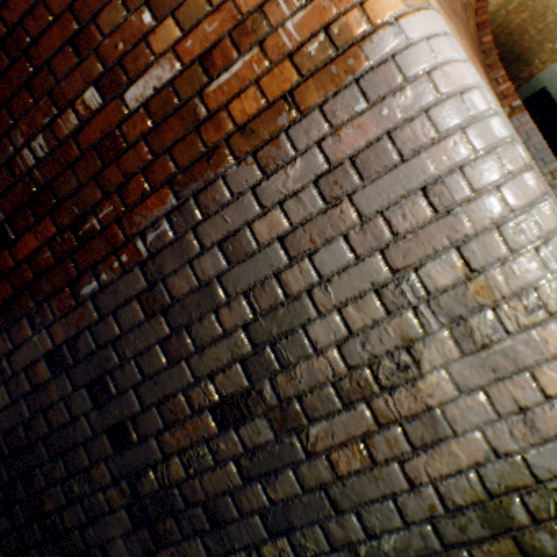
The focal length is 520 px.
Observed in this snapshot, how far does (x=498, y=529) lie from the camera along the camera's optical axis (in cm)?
155

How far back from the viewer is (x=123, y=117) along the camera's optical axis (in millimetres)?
1835

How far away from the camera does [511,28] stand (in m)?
17.1

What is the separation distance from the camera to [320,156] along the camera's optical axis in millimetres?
1554

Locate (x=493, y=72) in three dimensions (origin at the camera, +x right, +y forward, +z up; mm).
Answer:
(2592, 5817, 2467)

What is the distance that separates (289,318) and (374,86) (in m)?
0.77

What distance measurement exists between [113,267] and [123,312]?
17 cm

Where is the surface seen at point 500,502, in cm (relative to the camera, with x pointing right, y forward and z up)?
(61, 153, -59)

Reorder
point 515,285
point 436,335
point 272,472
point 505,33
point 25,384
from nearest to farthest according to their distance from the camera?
point 515,285, point 436,335, point 272,472, point 25,384, point 505,33

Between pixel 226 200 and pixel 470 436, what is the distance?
1.01 metres

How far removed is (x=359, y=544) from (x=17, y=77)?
2.03 metres

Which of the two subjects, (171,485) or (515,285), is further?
(171,485)

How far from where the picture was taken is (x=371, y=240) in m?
1.54

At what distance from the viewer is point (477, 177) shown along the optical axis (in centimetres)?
138

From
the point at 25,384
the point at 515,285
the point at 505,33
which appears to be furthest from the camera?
the point at 505,33

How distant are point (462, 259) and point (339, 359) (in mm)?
491

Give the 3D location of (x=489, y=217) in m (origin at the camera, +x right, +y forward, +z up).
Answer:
(0.57, 1.39, 0.17)

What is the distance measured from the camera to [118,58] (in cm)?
178

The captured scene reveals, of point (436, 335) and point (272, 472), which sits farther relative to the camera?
point (272, 472)

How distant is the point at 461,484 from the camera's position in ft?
5.17

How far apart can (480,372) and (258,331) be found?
2.28 ft

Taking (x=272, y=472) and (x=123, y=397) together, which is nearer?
(x=272, y=472)

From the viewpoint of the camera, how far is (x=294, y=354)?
174cm
